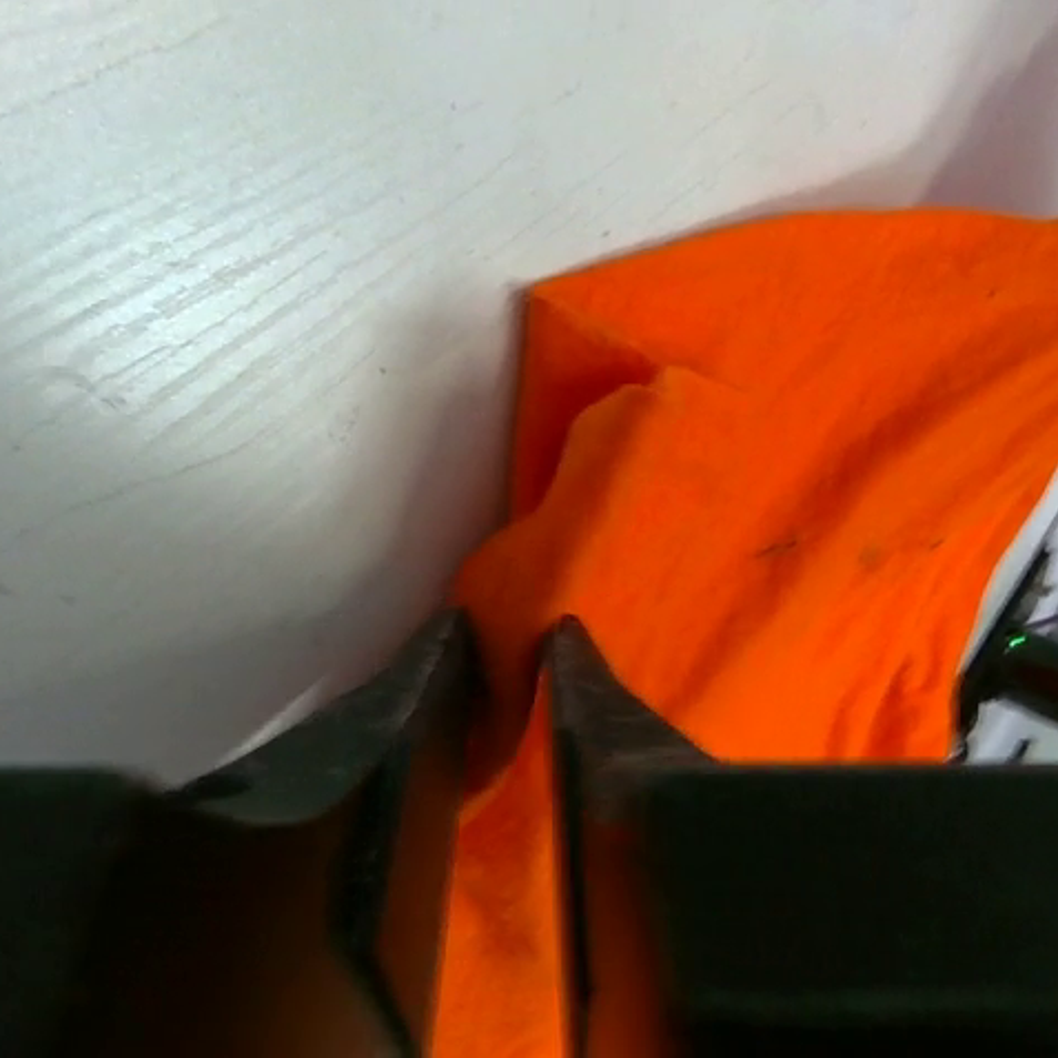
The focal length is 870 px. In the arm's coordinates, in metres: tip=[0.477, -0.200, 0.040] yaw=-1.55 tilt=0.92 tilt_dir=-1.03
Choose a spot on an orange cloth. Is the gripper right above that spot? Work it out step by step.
Orange cloth: pixel (797, 424)
Going straight down, the gripper lands at: (443, 600)
Gap right in the image ≈ 0.120 m
Gap up in the image ≈ 0.003 m
Image right, in the arm's axes = (cos(yaw), sin(yaw)) = (cos(-1.55), sin(-1.55)) = (0.021, -1.000)
Image up, in the arm's axes = (-sin(yaw), cos(yaw)) = (1.000, 0.021)
Move = gap right × image right + gap up × image up = 0.120 × (0.021, -1.000) + 0.003 × (1.000, 0.021) = (0.006, -0.120) m
New position = tip + move = (0.477, -0.200) + (0.006, -0.120) = (0.483, -0.320) m
Length of the move = √(0.006² + (-0.120)²) = 0.120 m
Lined up (within 0.02 m)? 0.120 ≥ 0.02, so no
